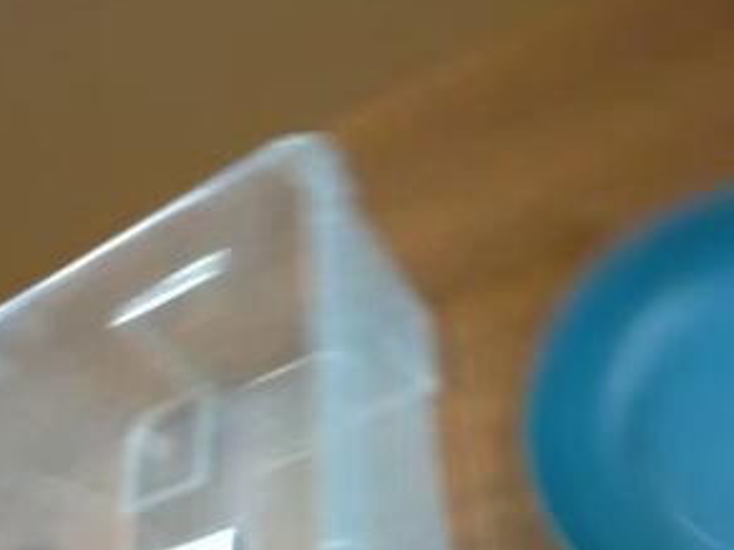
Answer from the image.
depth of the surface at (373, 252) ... 0.442 meters.
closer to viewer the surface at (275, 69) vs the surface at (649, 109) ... The surface at (649, 109).
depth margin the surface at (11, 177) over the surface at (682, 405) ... 0.363 meters.
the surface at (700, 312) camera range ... 0.378 meters.
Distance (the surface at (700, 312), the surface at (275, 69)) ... 0.399 meters.
